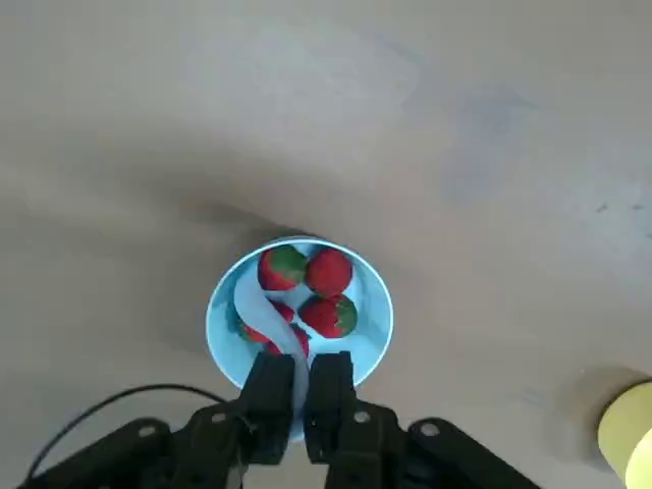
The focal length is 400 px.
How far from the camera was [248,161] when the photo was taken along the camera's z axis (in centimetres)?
26.1

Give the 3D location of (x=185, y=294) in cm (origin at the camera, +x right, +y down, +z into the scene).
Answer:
(-10.3, 3.3, 28.3)

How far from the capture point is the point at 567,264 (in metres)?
0.33

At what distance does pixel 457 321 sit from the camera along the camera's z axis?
1.073ft

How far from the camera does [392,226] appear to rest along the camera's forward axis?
0.29 meters

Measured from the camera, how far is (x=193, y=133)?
9.85 inches

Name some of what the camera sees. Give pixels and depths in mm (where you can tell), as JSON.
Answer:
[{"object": "pale spoon", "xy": [260, 307]}, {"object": "blue bowl", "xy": [222, 342], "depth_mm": 254}]

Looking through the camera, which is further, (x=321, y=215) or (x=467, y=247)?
(x=467, y=247)

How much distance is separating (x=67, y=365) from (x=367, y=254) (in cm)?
23.4

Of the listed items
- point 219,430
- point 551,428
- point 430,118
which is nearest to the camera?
point 219,430

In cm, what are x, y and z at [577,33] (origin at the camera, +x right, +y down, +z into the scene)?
(17.1, -14.9, 26.9)

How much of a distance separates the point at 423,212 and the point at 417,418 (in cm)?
19.0

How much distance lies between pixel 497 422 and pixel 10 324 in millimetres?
408

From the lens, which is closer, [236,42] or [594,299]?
[236,42]

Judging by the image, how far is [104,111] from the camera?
0.24 m

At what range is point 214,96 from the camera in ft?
0.81

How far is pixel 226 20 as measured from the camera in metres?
0.23

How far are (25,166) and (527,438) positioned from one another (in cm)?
47.1
